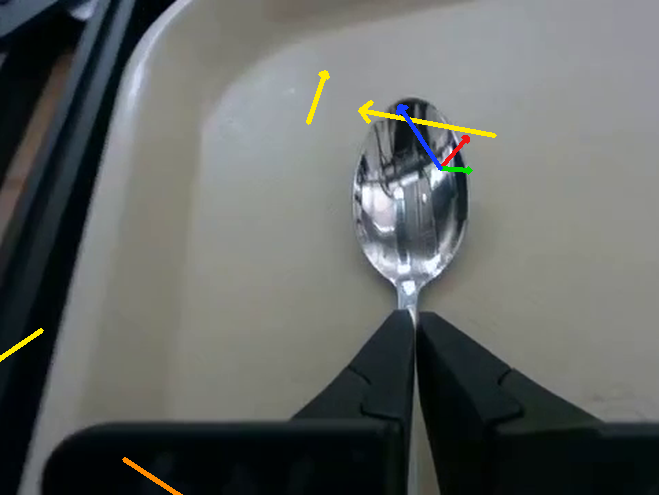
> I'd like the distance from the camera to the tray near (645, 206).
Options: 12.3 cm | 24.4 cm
12.3 cm
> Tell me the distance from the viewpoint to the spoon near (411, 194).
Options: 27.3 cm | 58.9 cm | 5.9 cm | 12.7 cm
12.7 cm
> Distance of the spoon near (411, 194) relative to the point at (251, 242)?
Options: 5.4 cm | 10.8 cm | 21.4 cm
5.4 cm
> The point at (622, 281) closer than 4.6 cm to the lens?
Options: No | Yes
No
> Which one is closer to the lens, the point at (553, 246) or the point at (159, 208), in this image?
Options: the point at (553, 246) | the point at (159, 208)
the point at (553, 246)
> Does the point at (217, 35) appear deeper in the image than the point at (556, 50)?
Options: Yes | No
Yes
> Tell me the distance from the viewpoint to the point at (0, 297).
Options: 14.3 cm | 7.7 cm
14.3 cm
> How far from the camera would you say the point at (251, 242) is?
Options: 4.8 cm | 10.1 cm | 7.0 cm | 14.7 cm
14.7 cm
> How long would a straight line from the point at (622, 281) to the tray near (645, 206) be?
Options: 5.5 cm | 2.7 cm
2.7 cm
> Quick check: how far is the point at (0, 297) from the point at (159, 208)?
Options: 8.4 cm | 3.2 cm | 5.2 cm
5.2 cm
